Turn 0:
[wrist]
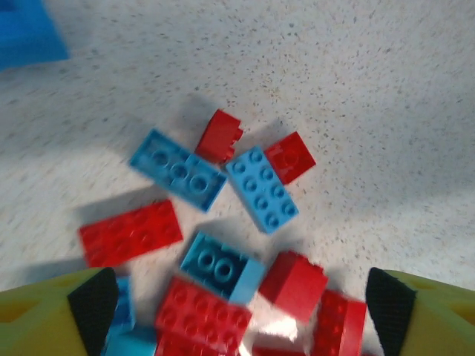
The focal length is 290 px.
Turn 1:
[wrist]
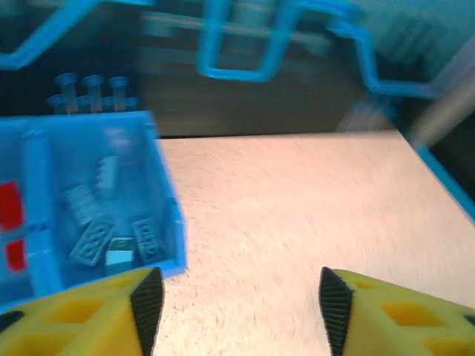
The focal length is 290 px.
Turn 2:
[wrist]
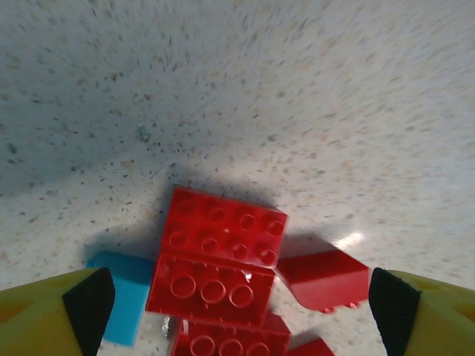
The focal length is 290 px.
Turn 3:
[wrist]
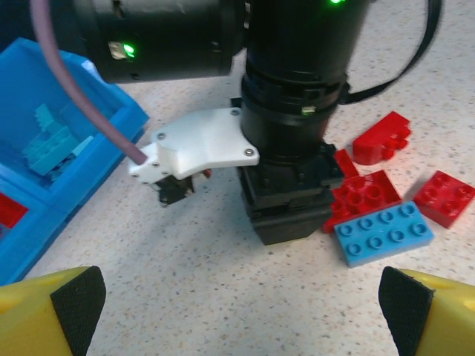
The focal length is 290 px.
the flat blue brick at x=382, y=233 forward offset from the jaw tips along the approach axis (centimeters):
11.0
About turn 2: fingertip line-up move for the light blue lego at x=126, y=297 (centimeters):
left 5.4, then down 3.9
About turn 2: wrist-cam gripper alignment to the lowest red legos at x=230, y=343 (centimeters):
left 0.6, then down 7.9
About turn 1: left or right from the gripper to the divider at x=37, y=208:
left
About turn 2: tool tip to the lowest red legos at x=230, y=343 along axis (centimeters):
3.1
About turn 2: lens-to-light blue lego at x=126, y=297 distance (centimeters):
13.5
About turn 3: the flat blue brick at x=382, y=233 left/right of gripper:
right
